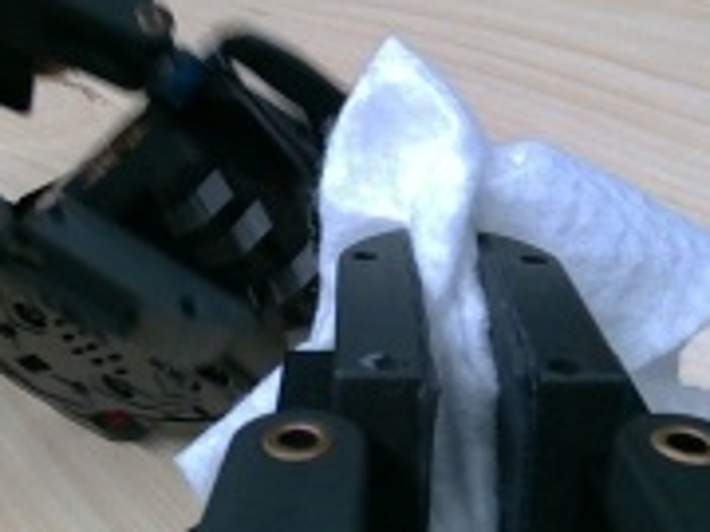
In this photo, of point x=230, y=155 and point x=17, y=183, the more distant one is point x=17, y=183.
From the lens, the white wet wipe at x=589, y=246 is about 11 cm away.
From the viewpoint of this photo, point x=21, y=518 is 24 cm away.
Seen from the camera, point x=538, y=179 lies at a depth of 11 cm.
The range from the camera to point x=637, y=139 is 27 cm.
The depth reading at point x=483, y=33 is 33 cm.
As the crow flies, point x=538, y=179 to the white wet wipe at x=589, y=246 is 1 cm.
